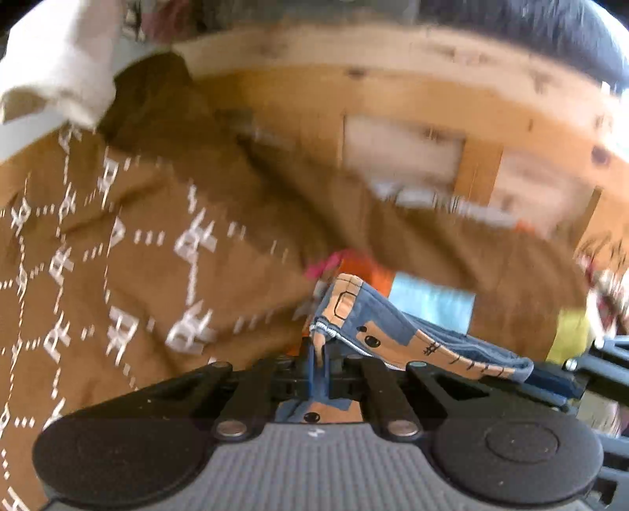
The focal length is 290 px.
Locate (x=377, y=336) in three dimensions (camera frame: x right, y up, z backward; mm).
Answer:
(33, -36, -154)

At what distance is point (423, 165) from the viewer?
306 millimetres

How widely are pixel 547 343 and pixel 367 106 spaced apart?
28.0 cm

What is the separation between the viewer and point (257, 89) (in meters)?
0.29

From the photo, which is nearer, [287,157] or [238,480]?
[238,480]

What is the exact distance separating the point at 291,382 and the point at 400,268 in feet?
0.37

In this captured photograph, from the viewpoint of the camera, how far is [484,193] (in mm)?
287

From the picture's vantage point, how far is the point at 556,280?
14.3cm

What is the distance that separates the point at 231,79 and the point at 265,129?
8.4 cm

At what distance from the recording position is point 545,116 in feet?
0.67

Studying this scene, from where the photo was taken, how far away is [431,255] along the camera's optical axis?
17.9cm

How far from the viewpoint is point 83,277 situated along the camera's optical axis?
0.479 ft

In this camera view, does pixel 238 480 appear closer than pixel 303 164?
Yes

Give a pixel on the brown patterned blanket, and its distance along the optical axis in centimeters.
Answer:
[118,256], 15.3 centimeters

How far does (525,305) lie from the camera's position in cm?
14.5

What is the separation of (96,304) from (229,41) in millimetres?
343

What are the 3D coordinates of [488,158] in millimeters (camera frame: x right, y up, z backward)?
(187, 122, -261)

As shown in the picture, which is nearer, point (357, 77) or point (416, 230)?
point (416, 230)
